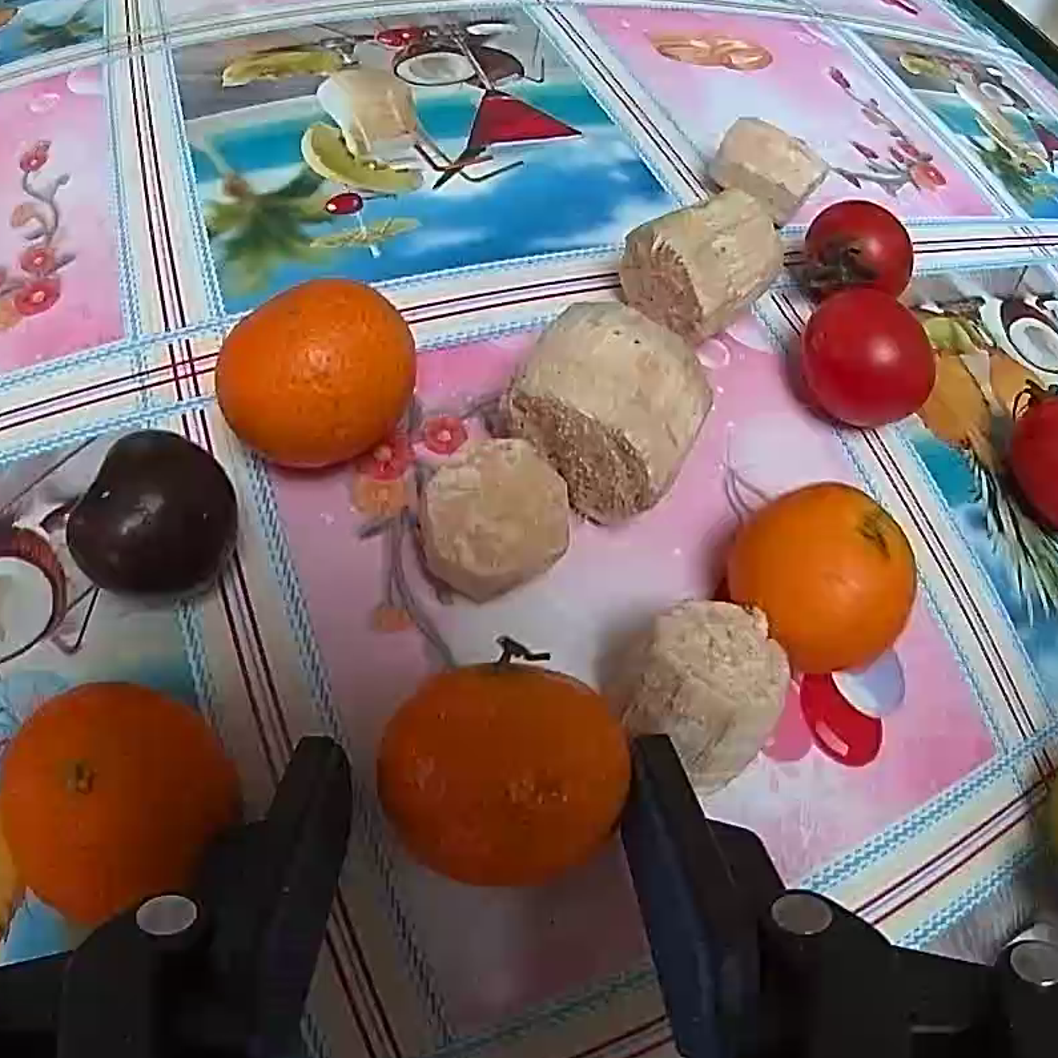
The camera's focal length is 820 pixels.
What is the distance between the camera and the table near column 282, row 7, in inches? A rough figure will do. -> 9 in.
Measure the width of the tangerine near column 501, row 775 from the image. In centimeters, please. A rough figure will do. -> 3 cm.
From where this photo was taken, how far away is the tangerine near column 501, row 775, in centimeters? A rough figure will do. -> 10 cm.
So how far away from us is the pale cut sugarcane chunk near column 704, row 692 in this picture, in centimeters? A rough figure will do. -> 12 cm.
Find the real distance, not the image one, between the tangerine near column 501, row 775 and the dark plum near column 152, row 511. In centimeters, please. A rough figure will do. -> 7 cm.
